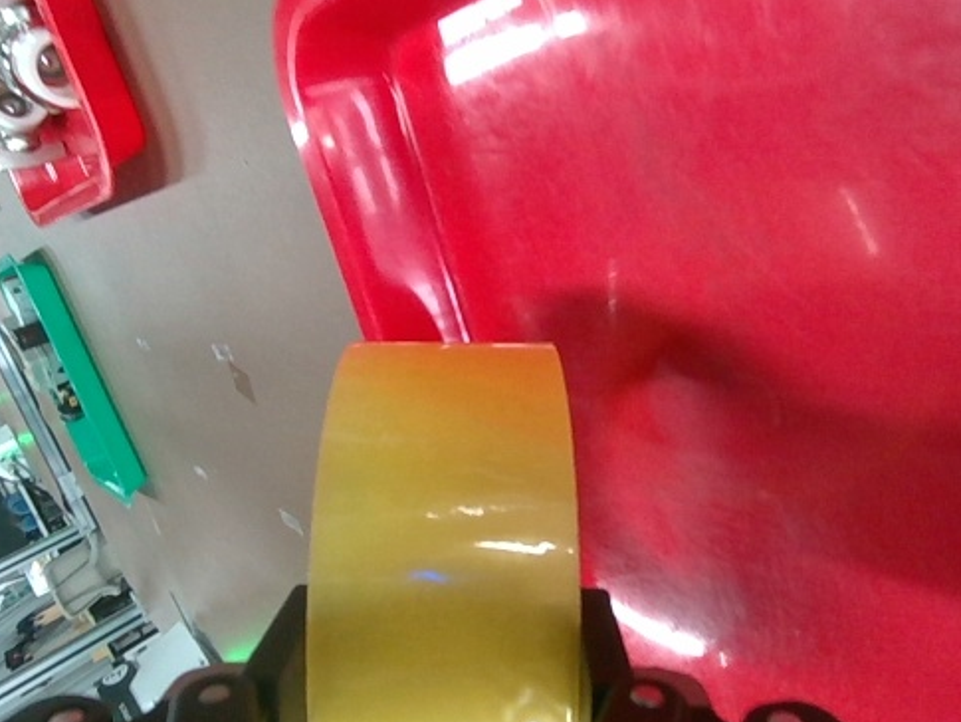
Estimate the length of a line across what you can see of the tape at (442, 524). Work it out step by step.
Physical size ≈ 4.5 cm
Edge pixels: (310, 583), (579, 583)
Apparent size = 579 - 310 = 269 px
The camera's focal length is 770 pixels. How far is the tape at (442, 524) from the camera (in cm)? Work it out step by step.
Depth = focal length × physical size / apparent size = 770 × 4.5 / 269 = 12.9 cm
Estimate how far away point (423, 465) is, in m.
0.135
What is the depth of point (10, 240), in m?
1.017
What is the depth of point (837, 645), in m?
0.201
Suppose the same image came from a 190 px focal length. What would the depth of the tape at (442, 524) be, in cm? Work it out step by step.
Depth = focal length × physical size / apparent size = 190 × 4.5 / 269 = 3.2 cm
